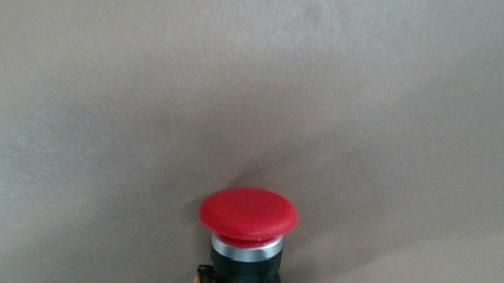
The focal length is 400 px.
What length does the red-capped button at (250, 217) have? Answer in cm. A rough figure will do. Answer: 4 cm
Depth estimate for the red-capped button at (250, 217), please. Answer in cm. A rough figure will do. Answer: 16 cm
